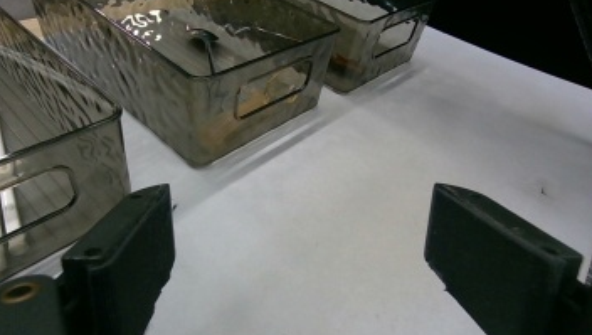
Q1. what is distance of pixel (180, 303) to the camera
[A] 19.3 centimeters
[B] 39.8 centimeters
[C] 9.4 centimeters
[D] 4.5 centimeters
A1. A

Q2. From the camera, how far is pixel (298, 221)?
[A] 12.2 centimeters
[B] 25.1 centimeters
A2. B

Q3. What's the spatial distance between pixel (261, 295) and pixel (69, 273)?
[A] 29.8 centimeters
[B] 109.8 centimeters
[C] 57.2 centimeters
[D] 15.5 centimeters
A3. D

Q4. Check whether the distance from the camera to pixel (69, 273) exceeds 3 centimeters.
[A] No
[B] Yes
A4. B

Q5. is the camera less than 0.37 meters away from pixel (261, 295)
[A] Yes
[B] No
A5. A

